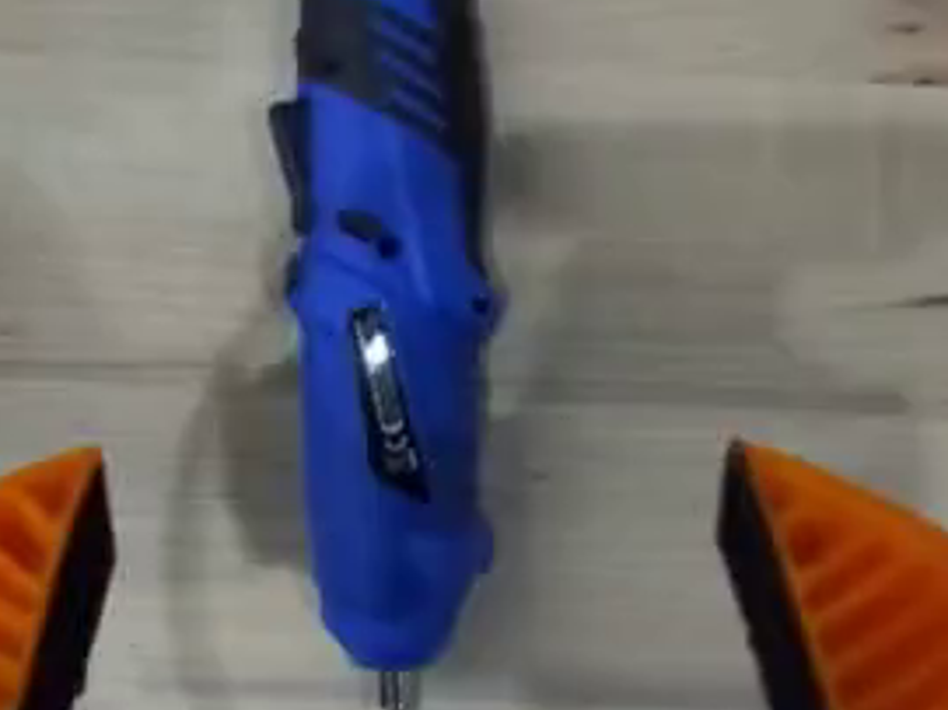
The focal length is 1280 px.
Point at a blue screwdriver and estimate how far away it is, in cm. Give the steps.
Position in the image: (383, 260)
Opposite edges: (291, 313), (500, 298)
Span in pixels = sqrt((500 - 291)^2 + (313 - 298)^2) = 210 px
Physical span: about 5.4 cm
Depth = focal length * physical span / span in pixels = 1280 * 5.4 / 210 = 32.9 cm
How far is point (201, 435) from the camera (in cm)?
36.3
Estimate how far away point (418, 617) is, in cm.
32.7
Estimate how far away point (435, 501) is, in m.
0.322
